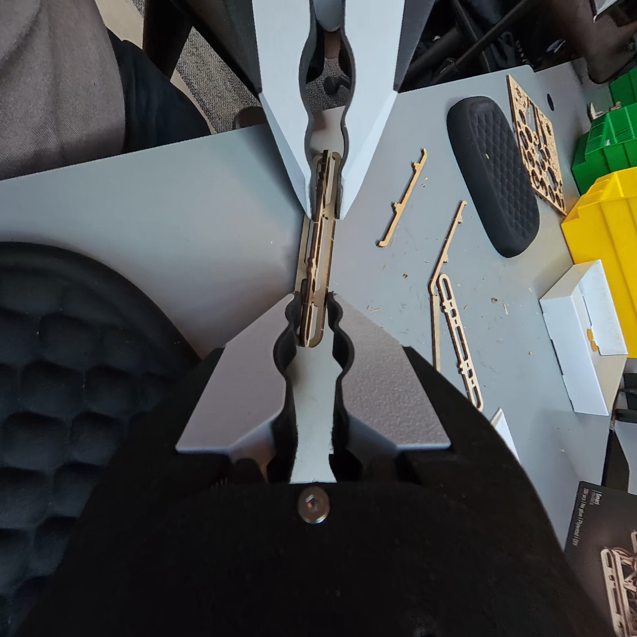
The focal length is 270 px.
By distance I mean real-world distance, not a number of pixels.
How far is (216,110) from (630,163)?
1.095 meters

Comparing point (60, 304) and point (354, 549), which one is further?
point (60, 304)

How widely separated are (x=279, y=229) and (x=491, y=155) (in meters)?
0.274

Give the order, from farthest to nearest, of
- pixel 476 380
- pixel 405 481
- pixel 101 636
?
pixel 476 380
pixel 405 481
pixel 101 636

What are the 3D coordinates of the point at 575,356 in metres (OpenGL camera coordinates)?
(0.334, -0.050, -0.347)

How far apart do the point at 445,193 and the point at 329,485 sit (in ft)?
0.965

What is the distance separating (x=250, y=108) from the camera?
3.035 feet

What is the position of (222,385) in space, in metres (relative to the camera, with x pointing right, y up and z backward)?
(-0.029, -0.020, -0.080)

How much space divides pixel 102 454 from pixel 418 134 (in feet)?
1.060

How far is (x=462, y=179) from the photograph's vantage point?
28.9cm

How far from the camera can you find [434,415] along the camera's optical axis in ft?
0.233

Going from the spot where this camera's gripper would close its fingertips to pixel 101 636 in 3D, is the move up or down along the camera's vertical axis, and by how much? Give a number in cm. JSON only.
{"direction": "down", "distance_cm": 5.7}

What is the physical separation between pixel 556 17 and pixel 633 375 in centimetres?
86.4

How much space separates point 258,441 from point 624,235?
0.590 metres

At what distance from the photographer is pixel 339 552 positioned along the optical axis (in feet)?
0.145

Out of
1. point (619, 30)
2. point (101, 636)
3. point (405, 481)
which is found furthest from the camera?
point (619, 30)

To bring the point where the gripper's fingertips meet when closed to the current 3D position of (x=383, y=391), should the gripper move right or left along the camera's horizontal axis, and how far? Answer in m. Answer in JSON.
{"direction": "right", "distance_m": 0.020}

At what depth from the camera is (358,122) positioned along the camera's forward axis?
13.2cm

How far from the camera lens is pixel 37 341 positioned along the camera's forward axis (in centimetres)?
8.6

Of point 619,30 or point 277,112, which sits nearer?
point 277,112

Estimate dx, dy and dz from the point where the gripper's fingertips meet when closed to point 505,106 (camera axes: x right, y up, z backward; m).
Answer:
(0.270, 0.292, -0.231)

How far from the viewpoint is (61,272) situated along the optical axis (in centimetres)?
9.1

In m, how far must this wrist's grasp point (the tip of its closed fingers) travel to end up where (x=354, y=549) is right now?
0.120

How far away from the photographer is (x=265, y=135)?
164 millimetres

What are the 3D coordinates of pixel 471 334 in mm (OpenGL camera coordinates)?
(148, -16, -259)

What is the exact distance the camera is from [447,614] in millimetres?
38

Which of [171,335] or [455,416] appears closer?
[455,416]
